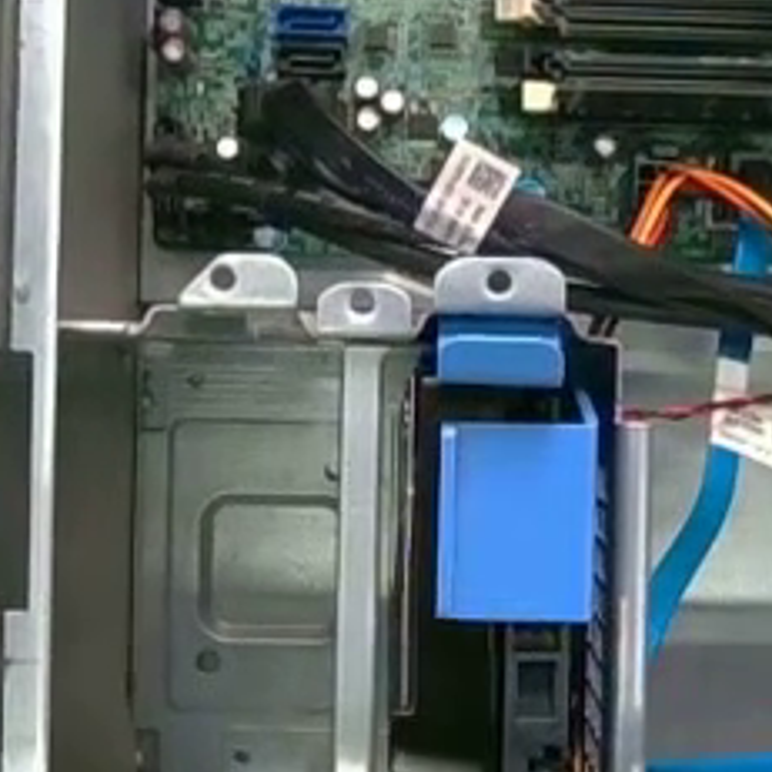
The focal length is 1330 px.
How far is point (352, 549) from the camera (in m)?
0.178
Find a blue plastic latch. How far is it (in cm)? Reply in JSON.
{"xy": [519, 482], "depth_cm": 17.6}
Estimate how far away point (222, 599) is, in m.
0.328
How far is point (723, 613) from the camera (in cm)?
33.8
